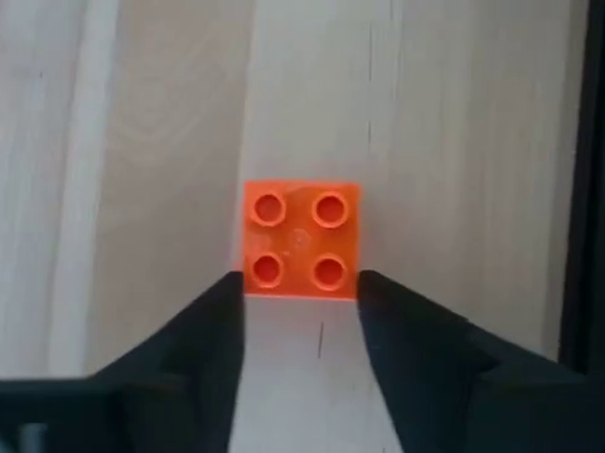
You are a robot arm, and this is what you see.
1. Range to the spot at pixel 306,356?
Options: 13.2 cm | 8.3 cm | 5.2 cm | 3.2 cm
13.2 cm
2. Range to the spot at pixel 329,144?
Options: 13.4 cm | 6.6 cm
13.4 cm
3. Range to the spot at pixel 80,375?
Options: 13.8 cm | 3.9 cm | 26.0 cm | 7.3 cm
13.8 cm
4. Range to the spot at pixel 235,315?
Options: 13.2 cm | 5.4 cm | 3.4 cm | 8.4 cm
8.4 cm
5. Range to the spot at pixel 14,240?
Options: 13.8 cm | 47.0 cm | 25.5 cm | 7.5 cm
13.8 cm
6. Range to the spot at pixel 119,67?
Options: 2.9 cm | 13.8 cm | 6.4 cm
13.8 cm
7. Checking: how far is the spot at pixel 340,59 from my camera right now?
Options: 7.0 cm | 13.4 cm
13.4 cm
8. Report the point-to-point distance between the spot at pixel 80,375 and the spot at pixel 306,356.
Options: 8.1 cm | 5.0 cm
8.1 cm
